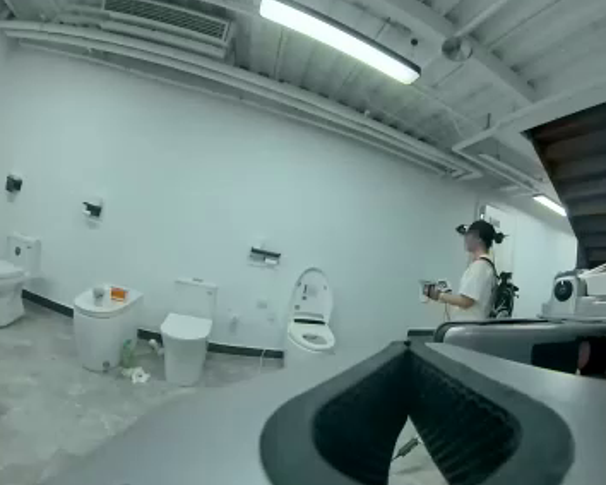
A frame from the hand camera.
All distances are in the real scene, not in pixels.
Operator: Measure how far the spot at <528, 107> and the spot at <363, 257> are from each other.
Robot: roughly 2.22 meters
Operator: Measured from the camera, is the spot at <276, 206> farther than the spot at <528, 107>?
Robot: yes
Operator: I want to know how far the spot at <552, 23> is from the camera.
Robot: roughly 0.79 meters
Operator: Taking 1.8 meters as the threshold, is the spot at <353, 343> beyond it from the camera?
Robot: yes
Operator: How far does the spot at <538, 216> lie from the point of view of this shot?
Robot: roughly 3.37 meters
